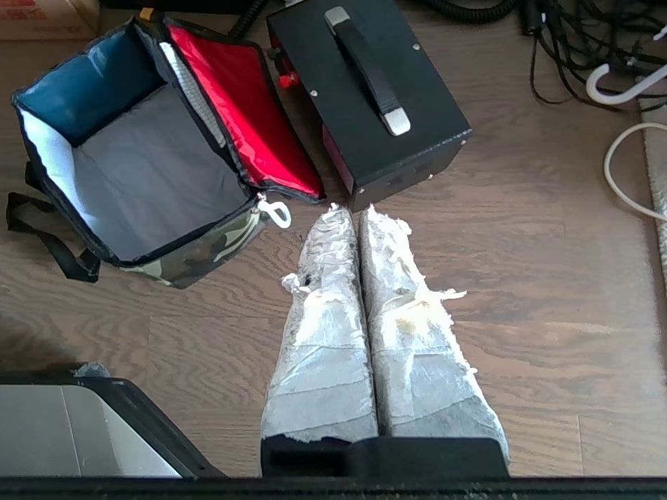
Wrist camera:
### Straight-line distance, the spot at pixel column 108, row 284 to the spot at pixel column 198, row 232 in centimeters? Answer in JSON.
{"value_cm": 24.9}

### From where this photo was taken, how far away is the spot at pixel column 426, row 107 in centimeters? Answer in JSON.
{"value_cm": 57.7}

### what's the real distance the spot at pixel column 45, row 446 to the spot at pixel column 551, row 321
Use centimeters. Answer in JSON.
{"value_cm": 64.9}

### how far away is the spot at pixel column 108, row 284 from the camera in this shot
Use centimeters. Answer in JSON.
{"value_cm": 66.6}

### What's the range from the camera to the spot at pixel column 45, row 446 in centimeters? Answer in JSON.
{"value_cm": 39.6}

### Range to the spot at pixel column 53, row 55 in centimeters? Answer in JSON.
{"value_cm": 74.3}

